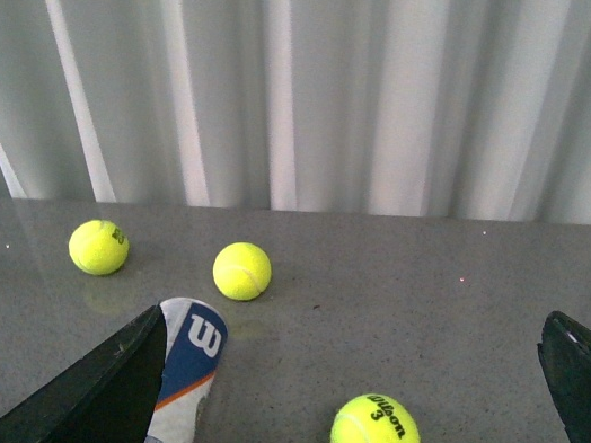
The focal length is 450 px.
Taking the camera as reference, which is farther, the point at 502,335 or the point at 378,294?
the point at 378,294

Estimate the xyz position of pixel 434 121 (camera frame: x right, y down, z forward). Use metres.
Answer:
(0.198, -0.143, 0.632)

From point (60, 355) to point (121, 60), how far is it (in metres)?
0.409

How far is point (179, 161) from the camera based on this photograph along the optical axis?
0.722 metres

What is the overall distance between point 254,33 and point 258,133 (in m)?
0.144

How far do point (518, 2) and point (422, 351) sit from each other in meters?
0.452

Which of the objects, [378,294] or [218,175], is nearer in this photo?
[378,294]

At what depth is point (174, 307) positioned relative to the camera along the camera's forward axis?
16.15 inches

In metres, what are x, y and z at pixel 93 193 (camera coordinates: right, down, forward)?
(-0.344, -0.048, 0.773)

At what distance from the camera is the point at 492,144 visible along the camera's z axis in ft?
2.162

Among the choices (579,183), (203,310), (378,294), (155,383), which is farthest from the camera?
(579,183)

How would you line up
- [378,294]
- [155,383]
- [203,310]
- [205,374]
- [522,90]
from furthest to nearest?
[522,90], [378,294], [203,310], [205,374], [155,383]

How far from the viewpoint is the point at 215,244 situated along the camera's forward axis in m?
0.643

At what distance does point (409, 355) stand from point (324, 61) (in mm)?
392

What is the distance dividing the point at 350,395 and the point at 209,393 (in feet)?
0.432

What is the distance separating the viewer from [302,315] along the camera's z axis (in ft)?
1.680

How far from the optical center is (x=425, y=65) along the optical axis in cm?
58.8

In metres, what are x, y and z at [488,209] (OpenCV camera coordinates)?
(0.309, -0.020, 0.707)

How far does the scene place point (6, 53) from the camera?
638mm

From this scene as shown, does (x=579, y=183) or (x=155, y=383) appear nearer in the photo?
(x=155, y=383)

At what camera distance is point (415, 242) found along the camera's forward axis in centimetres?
64.5

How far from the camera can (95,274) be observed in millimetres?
568

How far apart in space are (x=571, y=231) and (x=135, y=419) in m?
0.737
